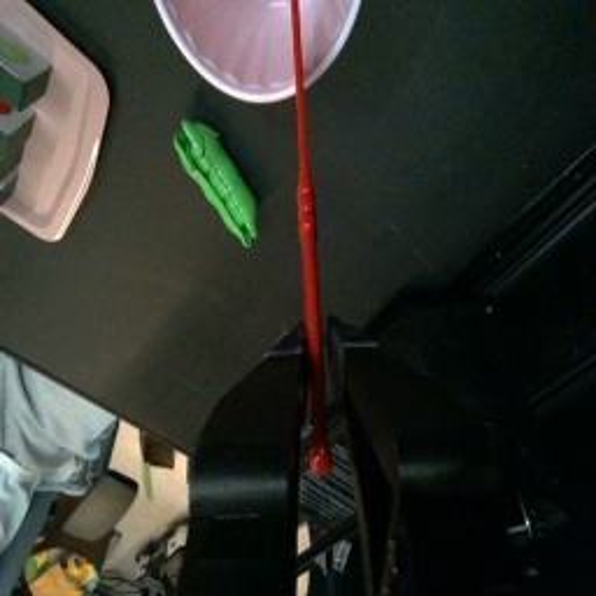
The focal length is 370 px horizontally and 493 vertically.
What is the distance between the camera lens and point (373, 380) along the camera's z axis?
0.095 metres

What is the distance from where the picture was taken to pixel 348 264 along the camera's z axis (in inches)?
14.14

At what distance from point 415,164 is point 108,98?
24.9 cm

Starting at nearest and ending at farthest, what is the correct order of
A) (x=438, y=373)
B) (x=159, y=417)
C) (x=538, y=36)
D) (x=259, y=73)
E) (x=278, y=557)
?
(x=278, y=557), (x=259, y=73), (x=538, y=36), (x=438, y=373), (x=159, y=417)

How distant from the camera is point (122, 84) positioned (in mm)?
280

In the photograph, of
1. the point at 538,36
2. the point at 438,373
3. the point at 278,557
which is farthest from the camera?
the point at 438,373

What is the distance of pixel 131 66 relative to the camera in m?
0.274

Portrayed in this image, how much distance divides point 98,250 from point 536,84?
0.396 meters

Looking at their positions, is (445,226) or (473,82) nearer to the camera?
(473,82)

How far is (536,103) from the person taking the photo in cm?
28.5

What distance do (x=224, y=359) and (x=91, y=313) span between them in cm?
14.8

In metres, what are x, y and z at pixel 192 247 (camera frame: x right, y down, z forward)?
(-0.104, -0.035, 0.353)

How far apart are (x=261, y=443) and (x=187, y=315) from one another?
34.1 cm

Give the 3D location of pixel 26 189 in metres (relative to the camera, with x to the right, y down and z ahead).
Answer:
(-0.243, -0.071, 0.322)

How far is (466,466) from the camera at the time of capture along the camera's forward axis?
0.234ft

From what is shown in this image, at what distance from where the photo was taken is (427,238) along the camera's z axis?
344 millimetres

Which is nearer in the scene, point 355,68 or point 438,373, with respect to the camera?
point 355,68

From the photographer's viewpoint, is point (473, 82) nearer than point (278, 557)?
No

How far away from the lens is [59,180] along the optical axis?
0.317 m

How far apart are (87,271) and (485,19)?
387mm

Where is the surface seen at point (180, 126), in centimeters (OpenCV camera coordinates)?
(-9.7, -10.3, 29.6)

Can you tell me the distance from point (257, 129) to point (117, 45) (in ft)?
0.363

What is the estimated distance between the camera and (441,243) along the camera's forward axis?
347 millimetres
